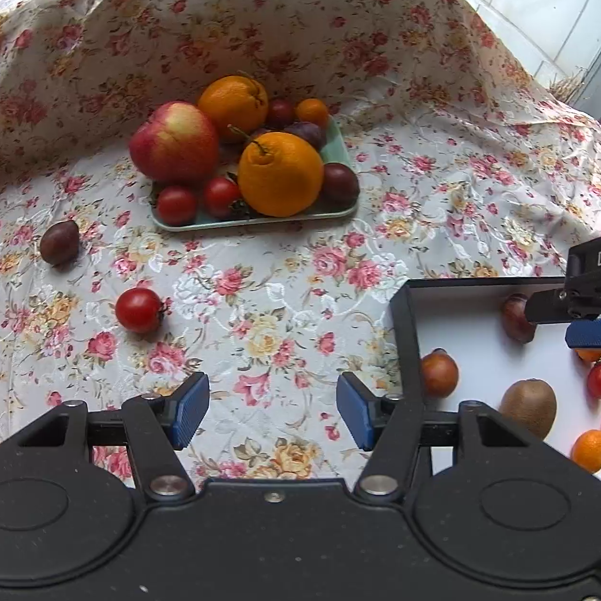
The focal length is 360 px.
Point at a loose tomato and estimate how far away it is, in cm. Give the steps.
Pixel: (139, 310)
Edge pixels: (131, 332), (147, 288)
Size in the image = √((147 − 131)² + (332 − 288)²) = 47 px
Physical size ≈ 3.3 cm
Depth = focal length × physical size / size in the image = 360 × 3.3 / 47 = 25.3 cm
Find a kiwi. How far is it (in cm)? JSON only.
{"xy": [528, 407], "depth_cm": 20.0}
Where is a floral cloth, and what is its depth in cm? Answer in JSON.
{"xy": [272, 296], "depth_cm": 27.1}
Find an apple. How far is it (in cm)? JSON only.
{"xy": [173, 143], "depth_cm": 24.8}
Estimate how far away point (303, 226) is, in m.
0.299
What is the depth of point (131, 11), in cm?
22.9
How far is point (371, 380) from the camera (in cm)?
24.8
